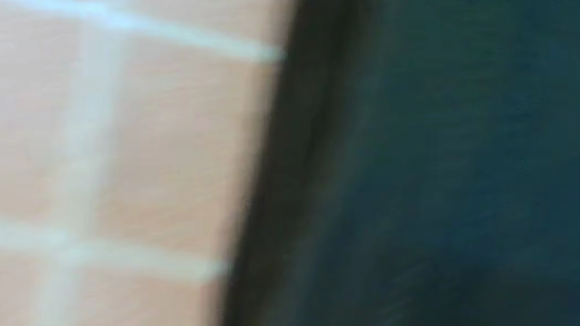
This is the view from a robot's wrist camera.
Tell me if the spot at (53, 35) is beyond 70 millimetres from the camera. Yep
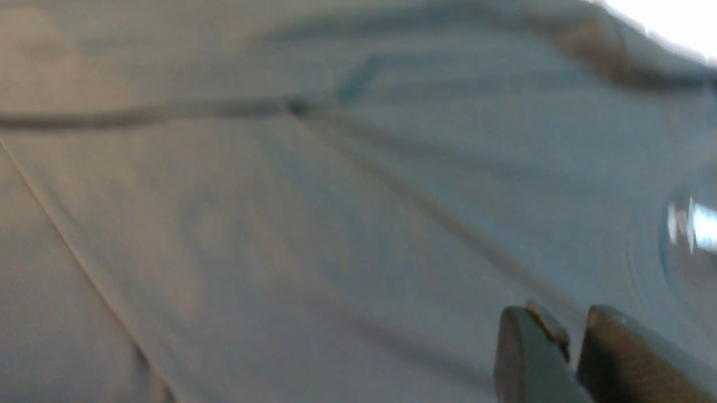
Tell me if the spot at (120, 232) is beyond 150 millimetres from the camera. Yep
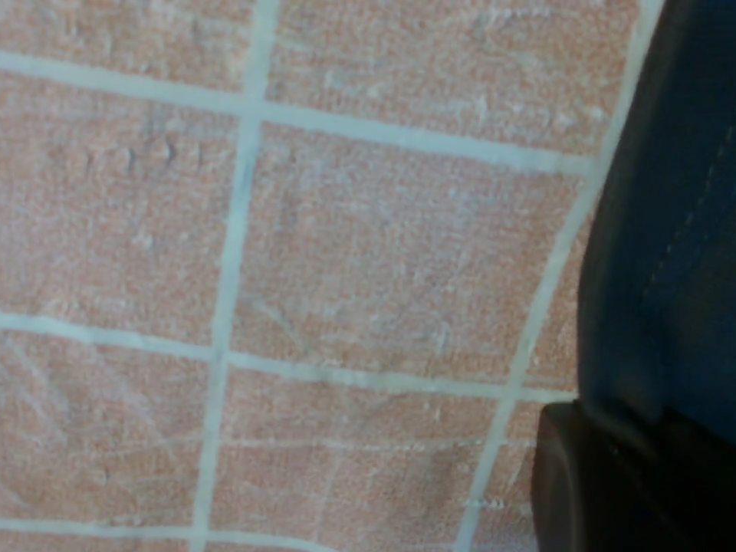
Tell me if the spot at (461, 35) is beyond 50 millimetres from the camera. Yep
